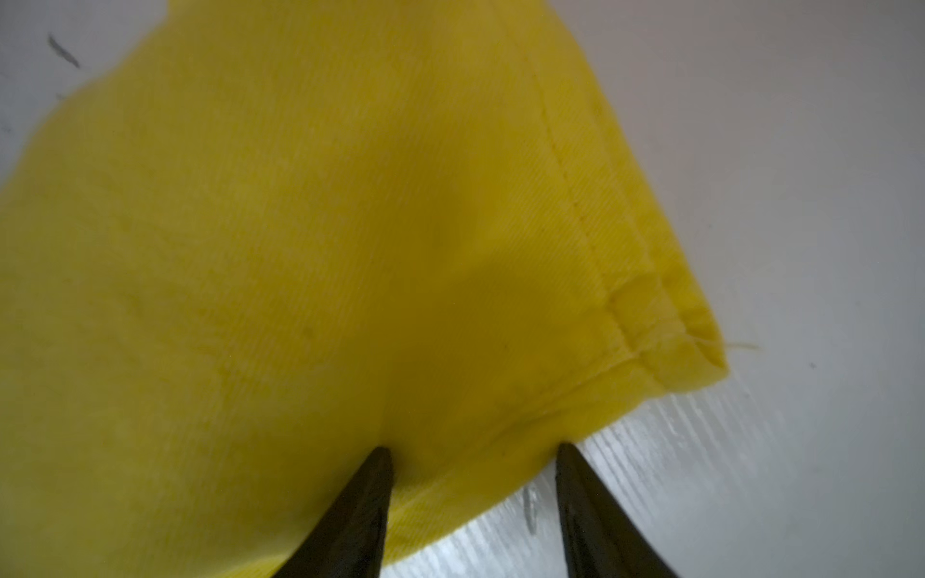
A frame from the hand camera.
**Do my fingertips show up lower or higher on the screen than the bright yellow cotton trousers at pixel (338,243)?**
Lower.

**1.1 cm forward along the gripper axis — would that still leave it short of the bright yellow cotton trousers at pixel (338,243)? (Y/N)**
Y.

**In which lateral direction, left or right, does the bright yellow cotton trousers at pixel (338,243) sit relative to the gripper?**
Left.

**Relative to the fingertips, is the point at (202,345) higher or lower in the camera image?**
Higher.

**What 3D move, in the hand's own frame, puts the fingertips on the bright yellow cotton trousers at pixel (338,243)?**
Left 3.6 cm, up 5.7 cm and forward 2.2 cm.

